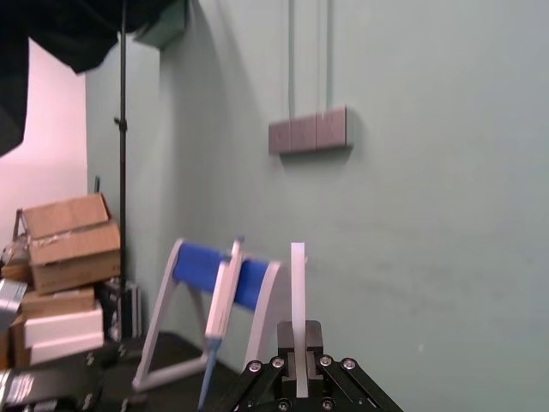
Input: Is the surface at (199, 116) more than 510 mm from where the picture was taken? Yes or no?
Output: yes
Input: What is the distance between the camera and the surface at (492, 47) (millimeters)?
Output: Depth: 586 mm.
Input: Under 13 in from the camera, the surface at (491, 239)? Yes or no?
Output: no
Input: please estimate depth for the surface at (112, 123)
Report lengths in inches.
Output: Close to 78.8 in.
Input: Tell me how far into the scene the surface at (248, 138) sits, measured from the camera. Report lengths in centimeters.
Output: Depth: 106.7 cm.
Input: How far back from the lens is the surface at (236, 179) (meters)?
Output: Roughly 1.116 m.
